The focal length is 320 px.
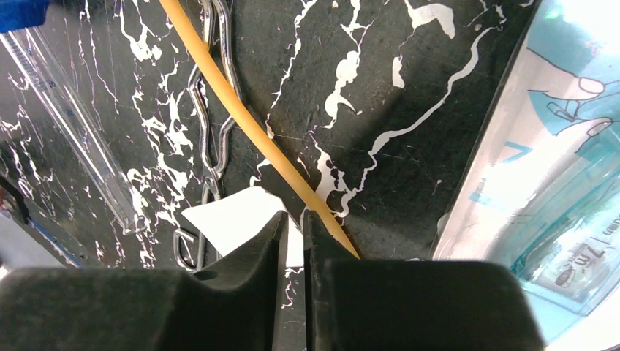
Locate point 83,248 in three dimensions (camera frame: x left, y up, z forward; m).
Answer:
(0.287, -0.089, 0.397)

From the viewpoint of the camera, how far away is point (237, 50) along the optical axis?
14.3 cm

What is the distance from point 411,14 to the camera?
0.103 metres

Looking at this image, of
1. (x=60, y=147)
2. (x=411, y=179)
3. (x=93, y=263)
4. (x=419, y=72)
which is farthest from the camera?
(x=93, y=263)

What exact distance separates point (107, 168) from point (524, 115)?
0.282 metres

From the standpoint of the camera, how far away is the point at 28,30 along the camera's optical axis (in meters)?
0.218

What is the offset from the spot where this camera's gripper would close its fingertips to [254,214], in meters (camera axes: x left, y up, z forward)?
(0.024, -0.003, 0.033)

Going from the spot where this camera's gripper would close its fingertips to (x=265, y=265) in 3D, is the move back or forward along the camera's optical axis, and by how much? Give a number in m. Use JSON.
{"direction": "back", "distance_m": 0.068}

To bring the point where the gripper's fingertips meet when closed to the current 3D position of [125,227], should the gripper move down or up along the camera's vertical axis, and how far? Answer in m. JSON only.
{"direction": "down", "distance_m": 0.028}

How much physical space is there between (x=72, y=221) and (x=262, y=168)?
327 millimetres

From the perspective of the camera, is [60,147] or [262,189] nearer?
[262,189]

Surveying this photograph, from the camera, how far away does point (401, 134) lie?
0.408ft

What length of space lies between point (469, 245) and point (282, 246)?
3.00 inches

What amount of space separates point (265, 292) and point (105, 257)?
0.382 metres

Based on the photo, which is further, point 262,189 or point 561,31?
point 262,189

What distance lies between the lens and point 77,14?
18.5 cm

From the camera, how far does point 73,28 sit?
19.3 centimetres

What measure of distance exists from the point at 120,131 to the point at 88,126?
40 mm

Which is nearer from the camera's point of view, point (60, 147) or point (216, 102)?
point (216, 102)

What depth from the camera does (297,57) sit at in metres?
0.130

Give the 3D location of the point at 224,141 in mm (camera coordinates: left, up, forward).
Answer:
(46, 20, 171)

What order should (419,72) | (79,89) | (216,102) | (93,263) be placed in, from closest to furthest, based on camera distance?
(419,72) < (216,102) < (79,89) < (93,263)

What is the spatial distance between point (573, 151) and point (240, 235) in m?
0.162

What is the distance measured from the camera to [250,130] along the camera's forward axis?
0.479ft

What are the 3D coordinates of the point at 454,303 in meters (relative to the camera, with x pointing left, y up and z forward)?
(-0.014, -0.012, 0.031)

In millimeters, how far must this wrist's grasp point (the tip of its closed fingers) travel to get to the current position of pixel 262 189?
36

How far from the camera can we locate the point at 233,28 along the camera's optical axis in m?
0.138
